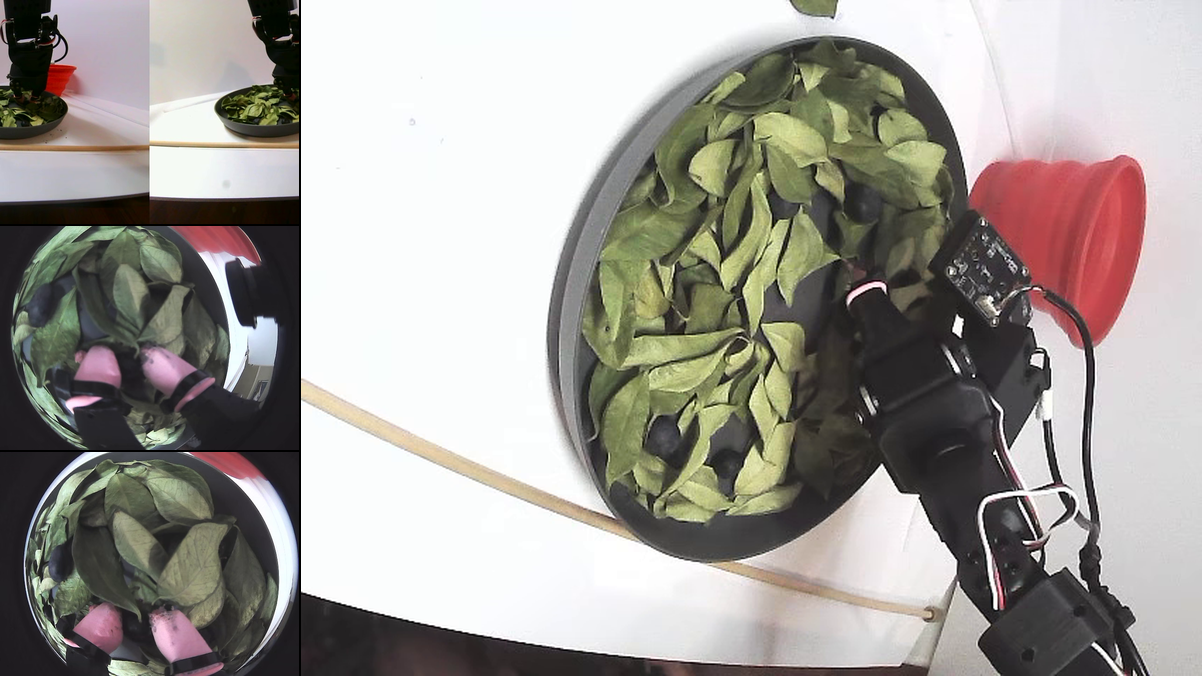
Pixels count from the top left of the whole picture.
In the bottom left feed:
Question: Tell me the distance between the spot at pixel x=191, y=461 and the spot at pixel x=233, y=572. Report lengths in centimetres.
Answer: 6.4 cm.

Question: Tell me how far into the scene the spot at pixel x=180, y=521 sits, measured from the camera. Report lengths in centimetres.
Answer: 11.9 cm.

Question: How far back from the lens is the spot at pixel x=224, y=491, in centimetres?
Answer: 13.1 cm.

